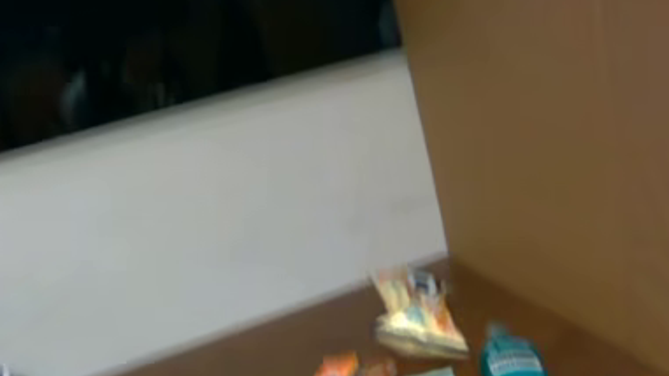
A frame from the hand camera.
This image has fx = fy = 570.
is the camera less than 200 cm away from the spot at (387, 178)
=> Yes.
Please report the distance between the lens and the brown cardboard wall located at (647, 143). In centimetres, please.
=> 58.7 cm.
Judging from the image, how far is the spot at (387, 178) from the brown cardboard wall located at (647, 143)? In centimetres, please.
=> approx 48.2 cm
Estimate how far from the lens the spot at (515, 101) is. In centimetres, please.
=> 75.7 cm from the camera.
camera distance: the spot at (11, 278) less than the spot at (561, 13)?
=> No.
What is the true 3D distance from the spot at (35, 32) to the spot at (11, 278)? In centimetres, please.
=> I get 36.7 cm.
